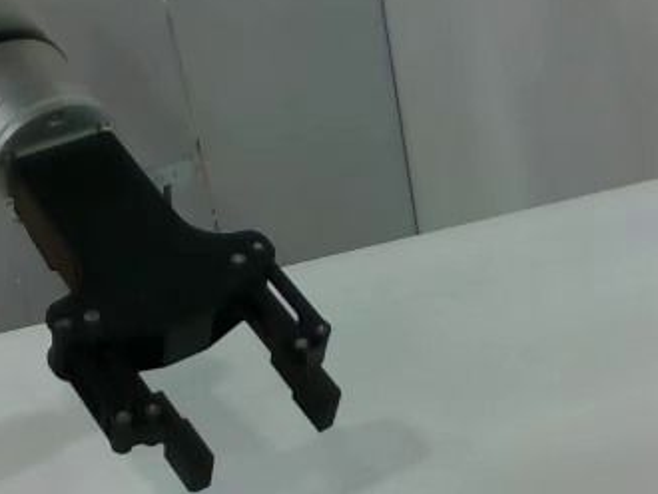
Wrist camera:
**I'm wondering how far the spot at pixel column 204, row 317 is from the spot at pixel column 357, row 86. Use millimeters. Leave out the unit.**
1634

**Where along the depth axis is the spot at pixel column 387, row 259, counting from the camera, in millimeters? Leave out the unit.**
798

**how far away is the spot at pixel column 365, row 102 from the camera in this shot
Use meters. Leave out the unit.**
2.059

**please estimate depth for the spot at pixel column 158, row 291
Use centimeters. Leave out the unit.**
43.9

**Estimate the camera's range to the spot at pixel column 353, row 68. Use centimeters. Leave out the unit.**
203.2

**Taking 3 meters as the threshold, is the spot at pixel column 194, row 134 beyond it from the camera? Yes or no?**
No

